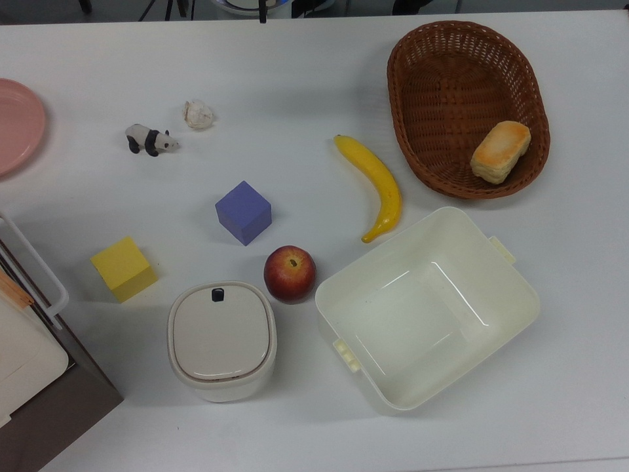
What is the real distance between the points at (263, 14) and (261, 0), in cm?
2.9
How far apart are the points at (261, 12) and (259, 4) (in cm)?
1.4
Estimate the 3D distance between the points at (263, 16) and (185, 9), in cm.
9.2
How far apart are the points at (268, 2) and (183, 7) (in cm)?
9.8
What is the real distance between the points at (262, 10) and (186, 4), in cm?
9.4
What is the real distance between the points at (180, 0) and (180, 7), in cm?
1.0
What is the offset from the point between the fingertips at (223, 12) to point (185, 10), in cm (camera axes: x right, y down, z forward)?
-4.3, 0.0, -0.5
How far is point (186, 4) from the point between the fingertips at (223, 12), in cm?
4.3
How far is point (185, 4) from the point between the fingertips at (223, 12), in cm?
4.3
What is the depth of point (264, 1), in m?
0.65
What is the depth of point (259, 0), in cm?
64.5
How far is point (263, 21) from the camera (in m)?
0.67
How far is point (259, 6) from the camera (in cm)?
65.4
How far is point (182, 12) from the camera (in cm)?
67.2
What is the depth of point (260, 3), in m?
0.65
